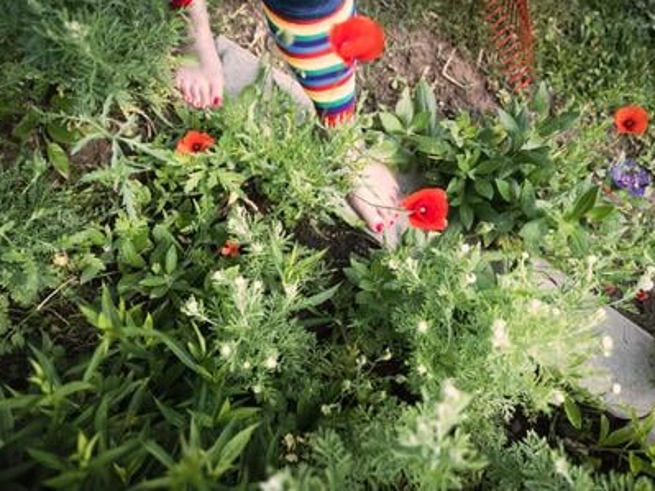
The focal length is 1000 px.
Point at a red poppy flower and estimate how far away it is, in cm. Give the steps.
Pixel: (357, 40)
Edges: (329, 40), (384, 40)
Apparent size = 384 − 329 = 55 px
Actual size ≈ 7.1 cm
Distance from the camera = focal length × actual size / apparent size = 1000 × 7.1 / 55 = 129.1 cm
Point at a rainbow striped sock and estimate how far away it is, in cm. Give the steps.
Pixel: (319, 59)
Edges: (265, 5), (343, 120)
Apparent size = √((343 − 265)² + (120 − 5)²) = 139 px
Actual size ≈ 18.7 cm
Distance from the camera = focal length × actual size / apparent size = 1000 × 18.7 / 139 = 134.5 cm
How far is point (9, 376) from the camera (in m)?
1.377
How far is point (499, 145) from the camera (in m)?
1.584
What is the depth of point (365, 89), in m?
1.676
